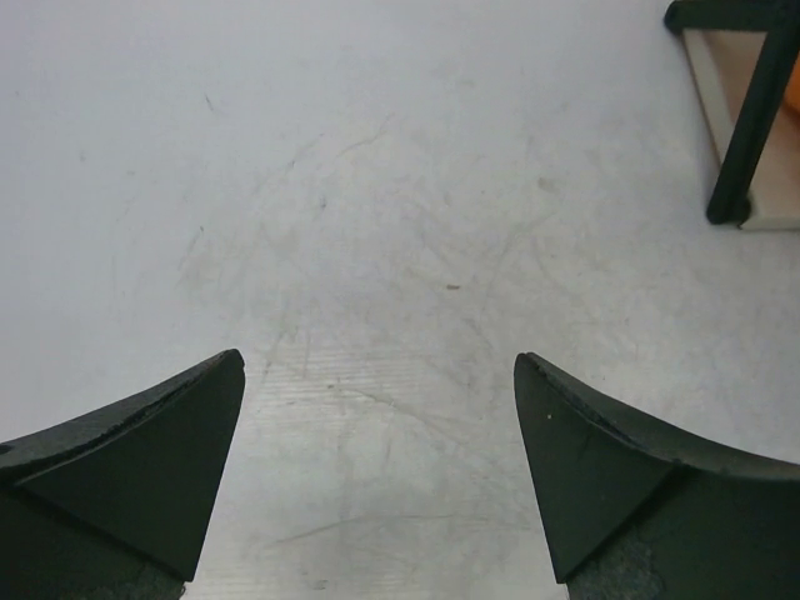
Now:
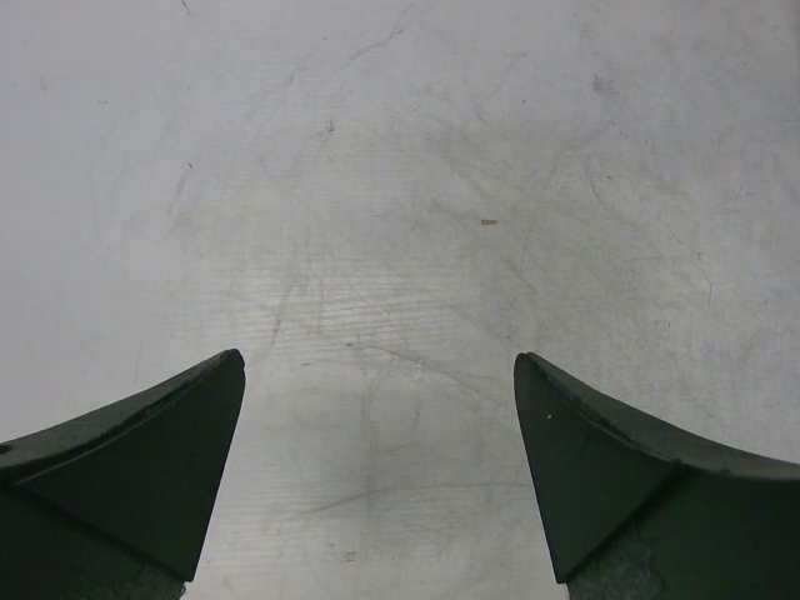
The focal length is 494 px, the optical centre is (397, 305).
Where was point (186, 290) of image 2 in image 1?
[189, 333]
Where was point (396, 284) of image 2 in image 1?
[373, 336]
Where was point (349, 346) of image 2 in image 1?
[330, 388]
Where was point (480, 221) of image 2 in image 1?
[446, 286]
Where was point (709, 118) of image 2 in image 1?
[630, 213]
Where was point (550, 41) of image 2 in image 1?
[504, 147]
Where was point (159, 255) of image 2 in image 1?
[167, 302]
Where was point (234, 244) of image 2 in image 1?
[234, 295]
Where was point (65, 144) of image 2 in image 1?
[94, 205]
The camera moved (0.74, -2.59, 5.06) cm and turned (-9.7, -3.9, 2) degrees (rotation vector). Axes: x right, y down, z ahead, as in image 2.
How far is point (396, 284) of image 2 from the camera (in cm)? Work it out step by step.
Match in image 1: (373, 336)
Lens distortion: small
Corrected for the turn = (373, 336) rotated by (9.7, 3.9, -2) degrees = (406, 252)
Disparity in y = 252 - 284 = -32 px
Pixels from centre = 252 - 305 = -53 px
Depth = (focal length · move down - pixels from centre · move ahead) / disparity = (494 · (-2.59) - (-53) · 5.06) / (-32) = (-1279.46 - (-268.18)) / (-32) = -1011.28 / (-32) = 31.6 cm
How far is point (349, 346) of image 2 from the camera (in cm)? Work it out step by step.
Match in image 1: (330, 388)
Lens distortion: small
Corrected for the turn = (330, 388) rotated by (9.7, 3.9, -2) degrees = (366, 305)
Disparity in y = 305 - 346 = -41 px
Pixels from centre = 305 - 305 = 0 px
Depth = (focal length · move down - pixels from centre · move ahead) / disparity = (494 · (-2.59) - 0 · 5.06) / (-41) = (-1279.46 - 0) / (-41) = -1279.46 / (-41) = 31.2 cm
